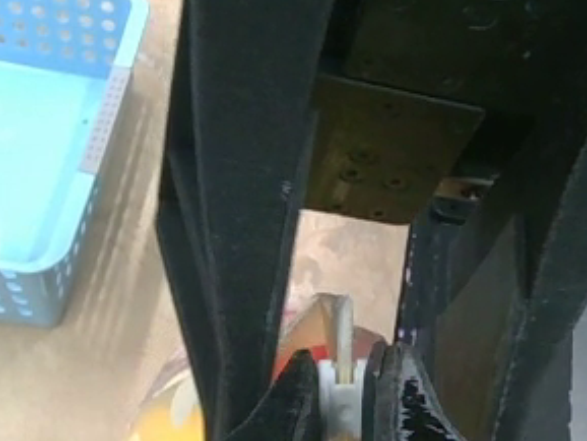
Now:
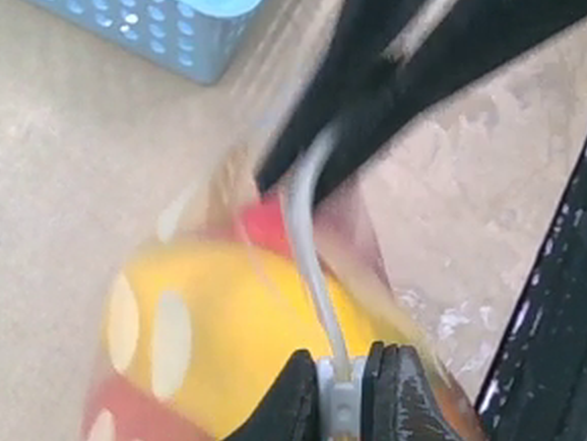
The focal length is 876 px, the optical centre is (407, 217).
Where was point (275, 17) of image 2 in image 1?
[101, 247]
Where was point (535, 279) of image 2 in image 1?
hidden
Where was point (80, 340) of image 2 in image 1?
out of view
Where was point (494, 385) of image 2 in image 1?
out of view
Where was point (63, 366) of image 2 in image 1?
out of view
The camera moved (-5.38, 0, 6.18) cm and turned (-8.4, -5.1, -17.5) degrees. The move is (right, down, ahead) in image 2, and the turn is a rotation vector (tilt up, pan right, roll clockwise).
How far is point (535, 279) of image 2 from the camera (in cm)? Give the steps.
Match in image 1: hidden, so can't triangulate
Depth by eye ≈ 46.9 cm
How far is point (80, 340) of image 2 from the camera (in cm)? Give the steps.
Match in image 1: out of view, so can't triangulate
Depth by eye ≈ 39.7 cm
